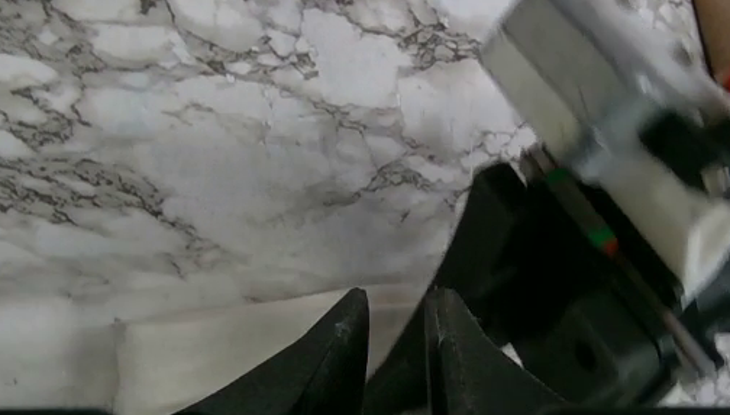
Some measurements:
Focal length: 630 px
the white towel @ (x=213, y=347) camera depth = 21.4 cm
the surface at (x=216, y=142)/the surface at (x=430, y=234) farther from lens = The surface at (x=430, y=234)
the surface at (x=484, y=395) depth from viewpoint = 8.1 cm
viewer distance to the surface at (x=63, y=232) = 21.0 cm
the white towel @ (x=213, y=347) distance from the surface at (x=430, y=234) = 13.8 cm
